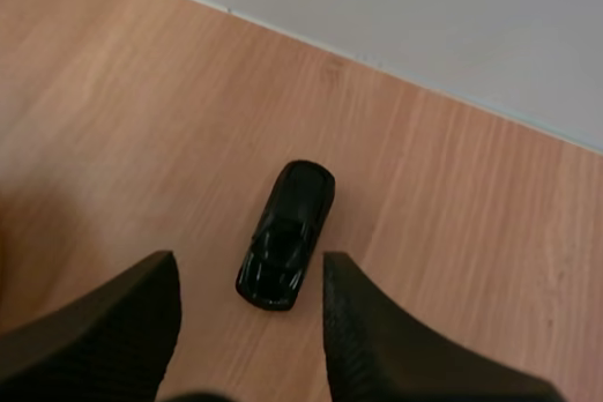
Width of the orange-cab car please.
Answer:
I'd need a view that shows the orange-cab car, and this one doesn't.
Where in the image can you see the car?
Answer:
289,226
